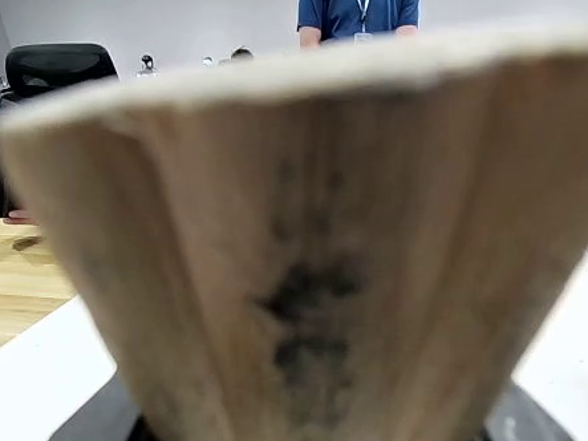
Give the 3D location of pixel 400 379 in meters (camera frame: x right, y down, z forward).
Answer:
(0.015, 0.022, 0.052)

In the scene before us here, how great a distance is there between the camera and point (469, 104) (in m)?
0.039

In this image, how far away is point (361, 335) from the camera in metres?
0.049

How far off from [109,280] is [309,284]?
0.97 inches

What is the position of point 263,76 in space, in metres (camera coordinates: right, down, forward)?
(-0.003, -0.014, 0.041)

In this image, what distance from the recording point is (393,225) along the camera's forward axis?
1.72 inches

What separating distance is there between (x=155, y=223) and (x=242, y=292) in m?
0.013

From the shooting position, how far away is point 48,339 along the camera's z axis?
0.390 meters

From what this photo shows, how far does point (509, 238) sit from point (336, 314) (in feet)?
0.070

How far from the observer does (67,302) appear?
453mm

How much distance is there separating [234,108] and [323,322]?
0.087 ft

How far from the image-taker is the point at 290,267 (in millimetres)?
46

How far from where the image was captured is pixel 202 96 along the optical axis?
0.133ft

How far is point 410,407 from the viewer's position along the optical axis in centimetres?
5.4

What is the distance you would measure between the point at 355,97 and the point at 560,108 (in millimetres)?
19

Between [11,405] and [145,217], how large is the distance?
1.203 ft

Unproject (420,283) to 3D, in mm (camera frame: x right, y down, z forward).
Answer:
(15, 8, 47)

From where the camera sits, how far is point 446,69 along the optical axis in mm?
39
